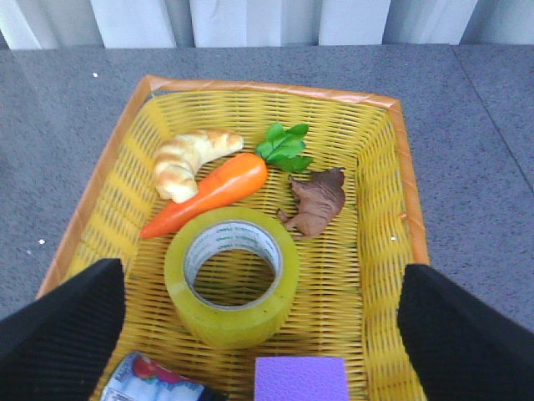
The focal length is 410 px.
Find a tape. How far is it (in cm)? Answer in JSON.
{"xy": [232, 322], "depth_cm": 30.9}
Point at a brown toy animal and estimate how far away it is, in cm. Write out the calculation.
Position in the image: (316, 202)
Edges: (292, 191), (340, 210)
Span in pixels = √((340 − 292)² + (210 − 191)²) = 52 px
Actual span ≈ 5.2 cm
Distance = focal length × actual span / span in pixels = 410 × 5.2 / 52 = 41.0 cm
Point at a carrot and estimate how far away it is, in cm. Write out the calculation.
Position in the image: (214, 190)
Edges: (140, 234), (265, 162)
Span in pixels = √((265 − 140)² + (234 − 162)²) = 144 px
Actual span ≈ 14.1 cm
Distance = focal length × actual span / span in pixels = 410 × 14.1 / 144 = 40.1 cm
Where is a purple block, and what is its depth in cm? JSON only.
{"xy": [299, 379], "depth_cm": 27.5}
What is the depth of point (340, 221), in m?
0.424
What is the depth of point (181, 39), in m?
0.616
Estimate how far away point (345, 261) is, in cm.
39.9
